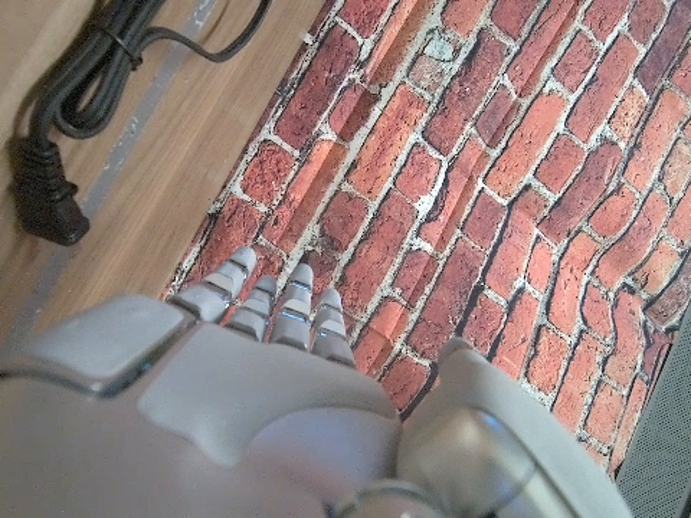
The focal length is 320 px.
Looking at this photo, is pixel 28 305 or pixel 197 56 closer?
pixel 28 305

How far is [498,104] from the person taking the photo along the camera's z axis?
580mm

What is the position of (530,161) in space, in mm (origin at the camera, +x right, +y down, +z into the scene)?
(319, -156, 601)

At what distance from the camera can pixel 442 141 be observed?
56.0cm

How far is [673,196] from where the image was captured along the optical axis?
66.4 cm

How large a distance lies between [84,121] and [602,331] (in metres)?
0.780

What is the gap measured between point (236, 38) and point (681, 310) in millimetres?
894

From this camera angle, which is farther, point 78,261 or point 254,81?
point 254,81

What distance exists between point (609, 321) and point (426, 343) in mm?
369

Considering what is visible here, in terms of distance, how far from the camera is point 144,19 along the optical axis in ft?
0.486

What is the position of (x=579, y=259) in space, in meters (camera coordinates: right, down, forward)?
(0.432, 0.003, 0.644)

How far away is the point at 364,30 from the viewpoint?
0.528m

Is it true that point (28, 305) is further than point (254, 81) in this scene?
No

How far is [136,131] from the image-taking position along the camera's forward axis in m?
0.203

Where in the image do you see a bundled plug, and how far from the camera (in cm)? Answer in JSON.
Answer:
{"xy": [48, 206], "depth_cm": 13.8}

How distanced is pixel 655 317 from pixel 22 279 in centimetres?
94.7

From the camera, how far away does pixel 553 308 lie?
1.982 ft

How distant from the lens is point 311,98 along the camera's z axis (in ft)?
1.659
